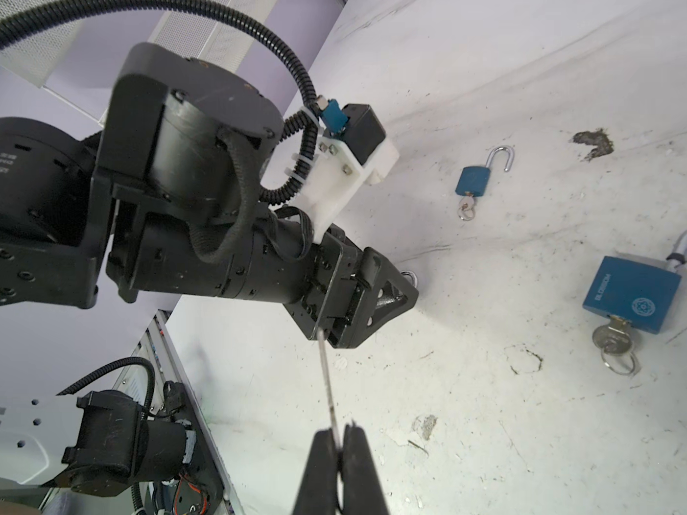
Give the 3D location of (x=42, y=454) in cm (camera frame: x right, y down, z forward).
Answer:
(-26.9, 16.4, 28.8)

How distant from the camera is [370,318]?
0.837 ft

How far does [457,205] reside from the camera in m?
0.319

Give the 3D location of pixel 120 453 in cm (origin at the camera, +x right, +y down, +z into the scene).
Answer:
(-22.7, 18.6, 33.0)

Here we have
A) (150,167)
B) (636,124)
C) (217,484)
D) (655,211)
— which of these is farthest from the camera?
(217,484)

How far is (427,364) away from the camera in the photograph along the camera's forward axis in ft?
0.912

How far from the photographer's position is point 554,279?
0.802ft

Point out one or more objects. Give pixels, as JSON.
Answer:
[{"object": "key", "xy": [327, 385]}]

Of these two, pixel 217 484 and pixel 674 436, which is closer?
pixel 674 436

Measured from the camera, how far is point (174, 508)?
376 mm

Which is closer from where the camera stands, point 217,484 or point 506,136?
point 506,136

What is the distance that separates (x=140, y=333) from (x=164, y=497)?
1.129ft

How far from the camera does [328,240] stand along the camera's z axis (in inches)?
8.61

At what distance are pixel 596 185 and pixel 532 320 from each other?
0.107 meters

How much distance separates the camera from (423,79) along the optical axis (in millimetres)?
420

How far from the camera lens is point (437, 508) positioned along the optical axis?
234 mm

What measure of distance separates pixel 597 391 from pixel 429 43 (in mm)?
418

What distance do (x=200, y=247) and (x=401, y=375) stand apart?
0.659 feet
